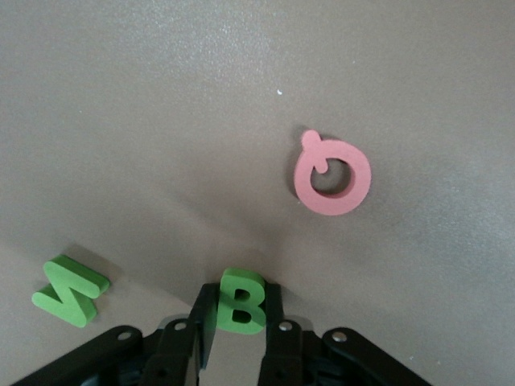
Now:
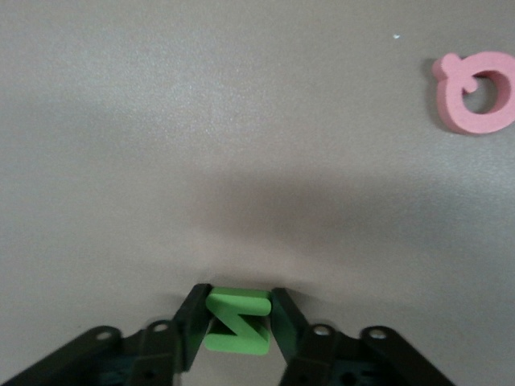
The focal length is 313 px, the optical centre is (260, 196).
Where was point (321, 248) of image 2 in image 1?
[155, 255]
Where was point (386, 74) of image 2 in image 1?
[258, 124]
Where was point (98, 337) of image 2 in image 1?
on the gripper
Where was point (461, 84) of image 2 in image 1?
[314, 163]
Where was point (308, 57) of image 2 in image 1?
[191, 79]
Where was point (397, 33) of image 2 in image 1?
[280, 89]
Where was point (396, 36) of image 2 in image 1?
[279, 92]
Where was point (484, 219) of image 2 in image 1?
[301, 283]
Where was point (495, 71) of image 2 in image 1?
[347, 163]
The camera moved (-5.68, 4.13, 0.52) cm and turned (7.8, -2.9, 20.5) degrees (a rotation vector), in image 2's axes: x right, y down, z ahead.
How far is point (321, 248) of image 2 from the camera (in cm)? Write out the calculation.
Match in image 1: (155, 255)
Lens distortion: small
With the camera's turn undone = (155, 255) rotated by (-7.8, 2.9, -20.5) degrees = (204, 330)
Disparity in x = 204 - 321 = -117 px
Pixels from centre = 204 - 260 = -56 px
Depth = (focal length × move right - pixels from centre × move ahead) / disparity = (313 × (-5.68) - (-56) × 0.52) / (-117) = (-1777.84 - (-29.12)) / (-117) = -1748.72 / (-117) = 14.9 cm
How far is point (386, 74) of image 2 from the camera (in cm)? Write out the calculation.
Match in image 1: (258, 124)
Lens distortion: small
With the camera's turn undone = (258, 124) rotated by (-7.8, 2.9, -20.5) degrees = (256, 169)
Disparity in x = 256 - 386 = -130 px
Pixels from centre = 256 - 260 = -4 px
Depth = (focal length × move right - pixels from centre × move ahead) / disparity = (313 × (-5.68) - (-4) × 0.52) / (-130) = (-1777.84 - (-2.08)) / (-130) = -1775.76 / (-130) = 13.7 cm
